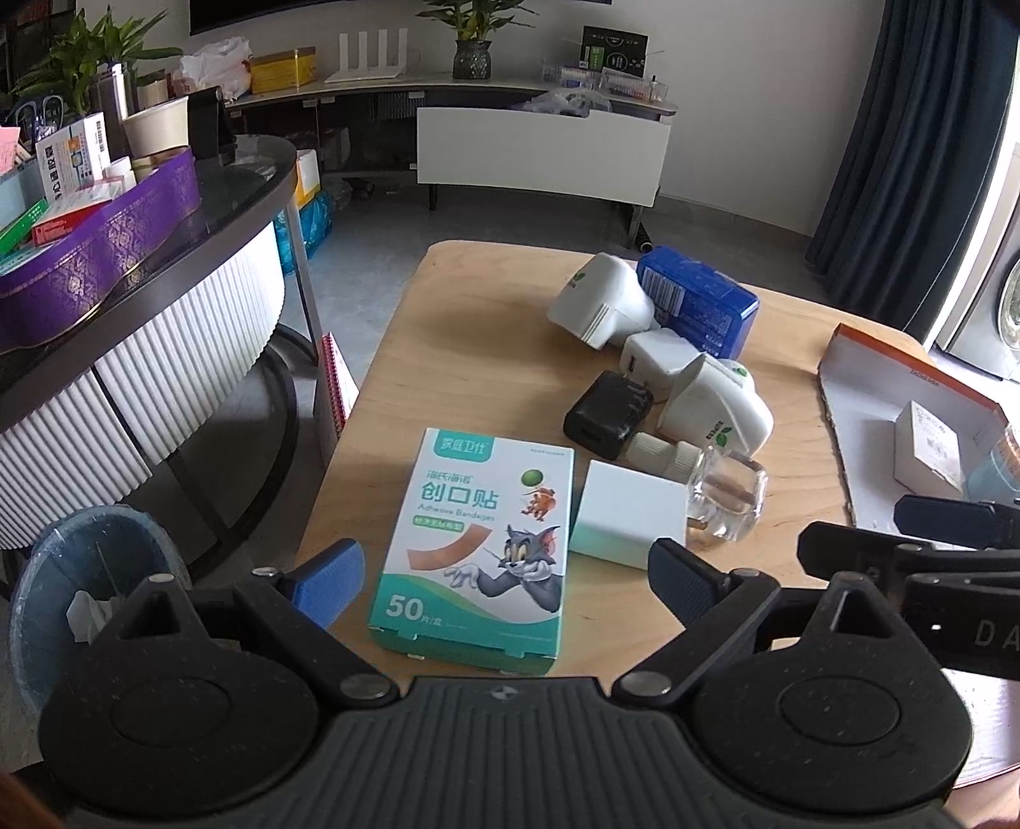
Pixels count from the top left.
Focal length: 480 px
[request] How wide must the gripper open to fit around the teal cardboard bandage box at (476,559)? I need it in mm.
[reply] roughly 67 millimetres
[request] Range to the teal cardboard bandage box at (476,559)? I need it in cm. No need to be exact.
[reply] roughly 18 centimetres
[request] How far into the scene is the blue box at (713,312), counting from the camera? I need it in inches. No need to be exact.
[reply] roughly 11 inches
